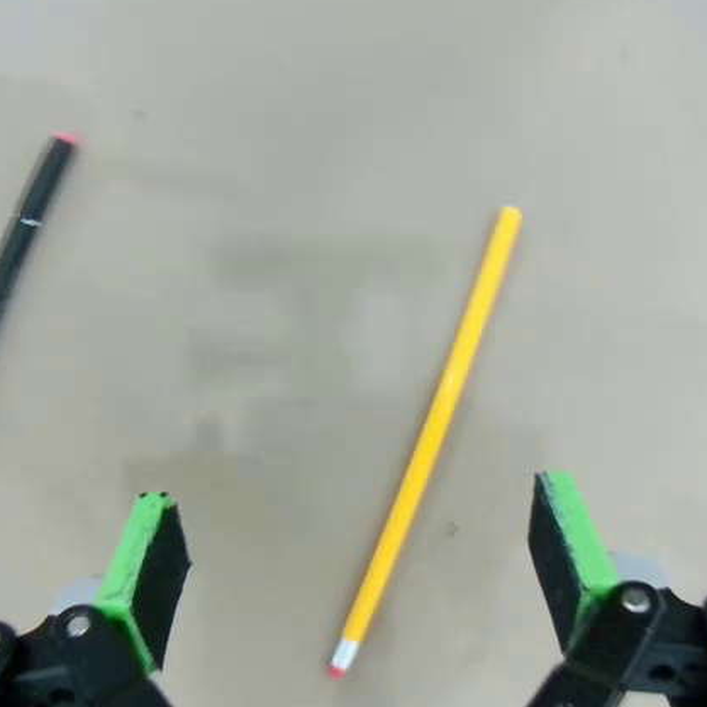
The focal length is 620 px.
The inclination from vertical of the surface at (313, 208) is 90°.
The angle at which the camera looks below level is 84°.
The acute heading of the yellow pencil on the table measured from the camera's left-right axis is 70°.
